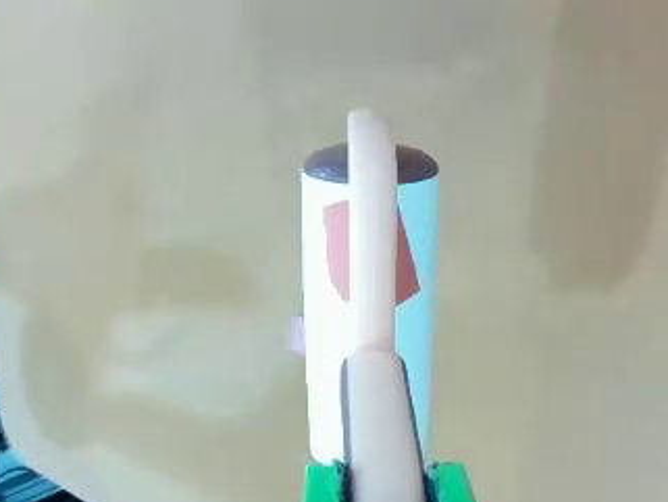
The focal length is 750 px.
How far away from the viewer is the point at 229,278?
0.487m

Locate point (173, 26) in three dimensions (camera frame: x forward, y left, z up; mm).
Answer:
(488, 109, 152)

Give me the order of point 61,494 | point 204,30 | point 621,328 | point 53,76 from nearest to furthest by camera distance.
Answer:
1. point 621,328
2. point 204,30
3. point 53,76
4. point 61,494

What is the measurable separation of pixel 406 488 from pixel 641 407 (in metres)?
0.214

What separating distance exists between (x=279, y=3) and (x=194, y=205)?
14.8 centimetres

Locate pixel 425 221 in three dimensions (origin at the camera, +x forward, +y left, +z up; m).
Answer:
(0.211, -0.026, 0.008)

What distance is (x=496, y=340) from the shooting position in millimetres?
367

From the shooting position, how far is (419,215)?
209 mm

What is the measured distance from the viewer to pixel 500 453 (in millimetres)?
374

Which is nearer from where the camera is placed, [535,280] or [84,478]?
[535,280]

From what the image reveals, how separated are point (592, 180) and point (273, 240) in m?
0.203

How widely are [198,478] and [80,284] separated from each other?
7.52 inches

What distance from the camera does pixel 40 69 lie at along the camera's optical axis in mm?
606

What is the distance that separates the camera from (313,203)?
216 millimetres

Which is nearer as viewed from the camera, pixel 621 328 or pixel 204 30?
pixel 621 328

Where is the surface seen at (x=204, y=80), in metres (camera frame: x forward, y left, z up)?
(0.474, 0.083, 0.110)

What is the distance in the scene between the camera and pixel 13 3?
627 millimetres

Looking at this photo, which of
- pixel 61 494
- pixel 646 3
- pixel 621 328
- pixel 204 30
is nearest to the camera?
pixel 646 3

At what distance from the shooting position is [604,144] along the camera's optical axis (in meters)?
0.316

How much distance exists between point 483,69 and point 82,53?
350 millimetres

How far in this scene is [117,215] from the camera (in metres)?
0.558

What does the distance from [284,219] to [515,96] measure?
0.535 feet

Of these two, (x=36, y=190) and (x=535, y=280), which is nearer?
(x=535, y=280)
